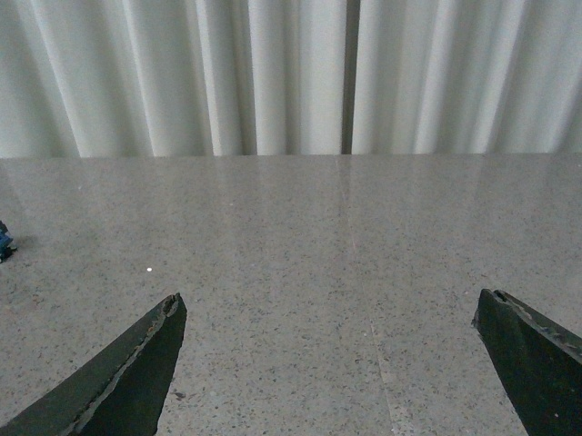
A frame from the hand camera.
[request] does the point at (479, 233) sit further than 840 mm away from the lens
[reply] No.
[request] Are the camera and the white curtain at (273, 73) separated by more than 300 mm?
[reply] Yes.
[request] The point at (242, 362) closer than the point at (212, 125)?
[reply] Yes.
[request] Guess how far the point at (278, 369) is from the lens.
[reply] 269 mm.
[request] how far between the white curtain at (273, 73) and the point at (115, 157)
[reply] 359 mm.
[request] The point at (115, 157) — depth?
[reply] 722 mm.
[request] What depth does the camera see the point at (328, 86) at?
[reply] 629 mm.
